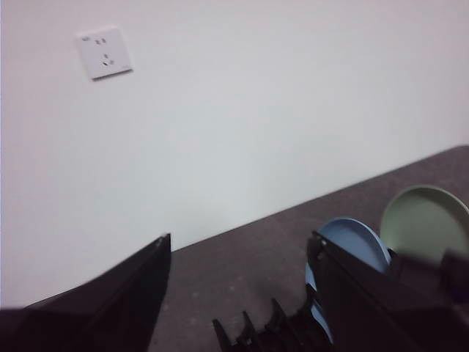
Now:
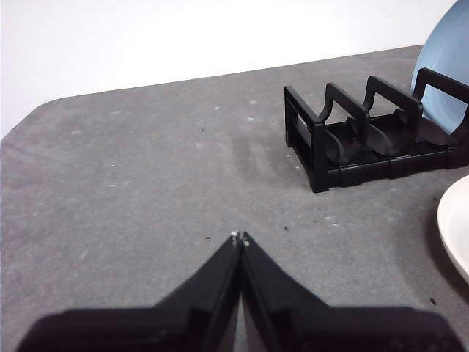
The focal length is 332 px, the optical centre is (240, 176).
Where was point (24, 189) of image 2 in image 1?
out of view
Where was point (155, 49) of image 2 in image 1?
[109, 248]
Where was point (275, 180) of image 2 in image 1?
out of view
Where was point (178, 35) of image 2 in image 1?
[127, 234]
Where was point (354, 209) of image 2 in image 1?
out of view
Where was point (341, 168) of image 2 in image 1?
out of view
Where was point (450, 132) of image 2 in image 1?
hidden
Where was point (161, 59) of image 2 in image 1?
[115, 253]
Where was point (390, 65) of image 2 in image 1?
[298, 229]
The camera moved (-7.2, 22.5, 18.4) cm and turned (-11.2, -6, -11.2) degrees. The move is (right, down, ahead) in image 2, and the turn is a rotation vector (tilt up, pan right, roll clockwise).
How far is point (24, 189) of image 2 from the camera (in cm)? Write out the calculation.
Same point in image 1: out of view, so can't triangulate
Estimated depth ≈ 42.3 cm
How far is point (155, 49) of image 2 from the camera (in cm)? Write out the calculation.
Same point in image 1: (109, 248)
Lens distortion: small
Without the rotation = (109, 248) rotated by (11.2, 6, 11.2) degrees = (145, 159)
Disparity in y = 159 − 49 = 110 px
Pixels from centre = 159 − 176 = -17 px
Depth = (focal length × move down − pixels from centre × move ahead) / disparity = (332 × 22.5 − (-17) × 18.4) / 110 = (7470 − (-312.8)) / 110 = 7782.8 / 110 = 70.8 cm
